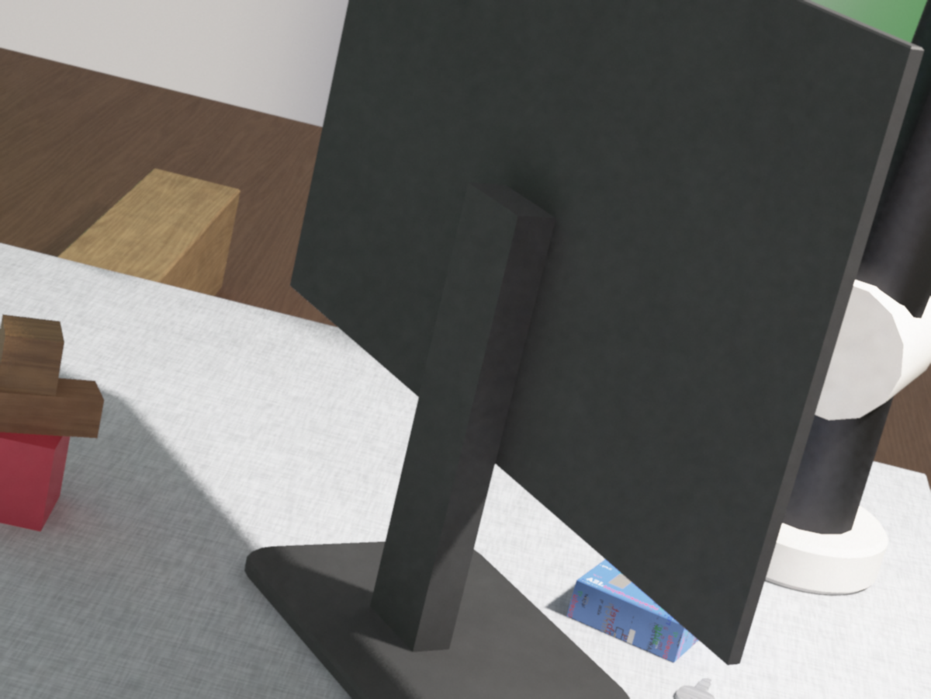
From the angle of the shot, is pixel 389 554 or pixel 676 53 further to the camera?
pixel 389 554

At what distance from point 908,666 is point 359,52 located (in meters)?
0.54

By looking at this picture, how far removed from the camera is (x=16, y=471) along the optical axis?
126.8 cm

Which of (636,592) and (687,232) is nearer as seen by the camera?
(687,232)

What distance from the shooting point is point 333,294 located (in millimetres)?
1361

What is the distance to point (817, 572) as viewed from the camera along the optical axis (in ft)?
4.74

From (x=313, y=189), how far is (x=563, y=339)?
1.008ft

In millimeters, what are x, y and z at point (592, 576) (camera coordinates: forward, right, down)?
(1332, 81, 144)

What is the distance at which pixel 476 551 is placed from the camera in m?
1.40

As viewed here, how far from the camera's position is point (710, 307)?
40.74 inches

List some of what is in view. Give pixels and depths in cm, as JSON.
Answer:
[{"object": "cube", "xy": [30, 354], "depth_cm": 125.8}]

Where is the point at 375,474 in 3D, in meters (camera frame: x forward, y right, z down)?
(1.478, -0.063, 0.088)

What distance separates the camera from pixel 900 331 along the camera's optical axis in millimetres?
1388

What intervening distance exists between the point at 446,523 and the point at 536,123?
0.763ft

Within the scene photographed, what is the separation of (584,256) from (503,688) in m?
0.26

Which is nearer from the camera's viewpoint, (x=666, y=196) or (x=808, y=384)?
(x=808, y=384)

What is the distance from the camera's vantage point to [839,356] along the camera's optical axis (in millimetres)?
1408

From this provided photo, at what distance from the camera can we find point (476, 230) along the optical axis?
116.7 cm
